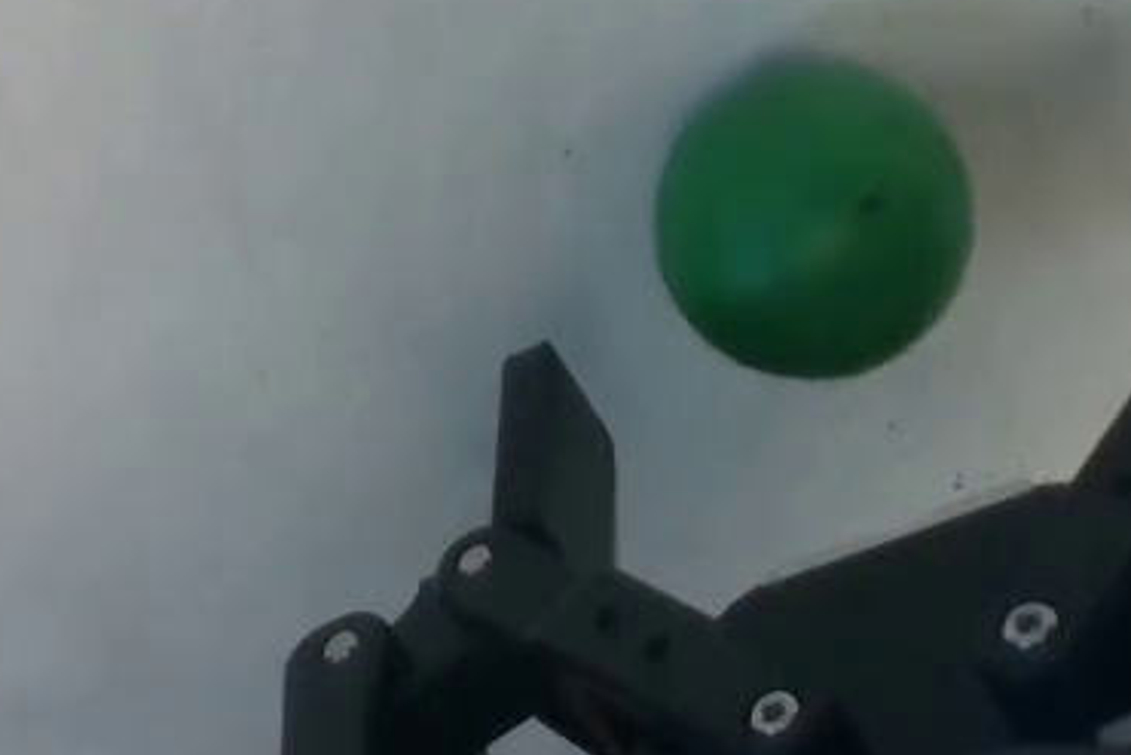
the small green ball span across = 1.7 inches.
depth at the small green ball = 9.4 inches.
